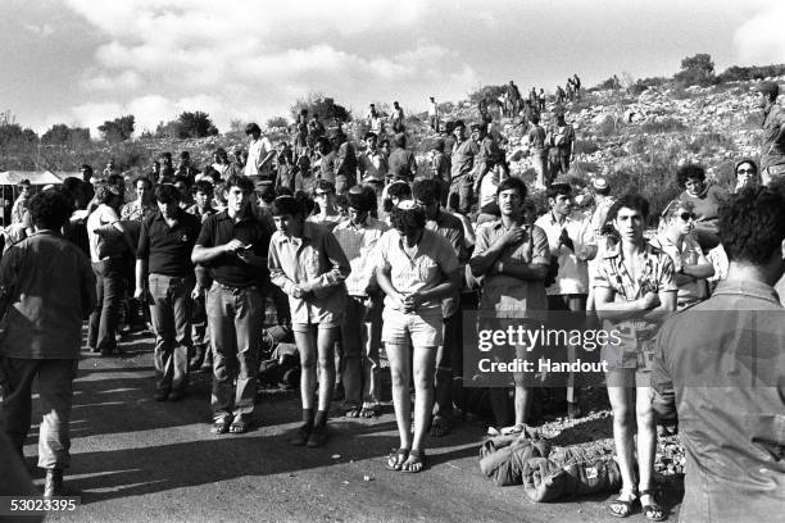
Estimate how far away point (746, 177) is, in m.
7.203
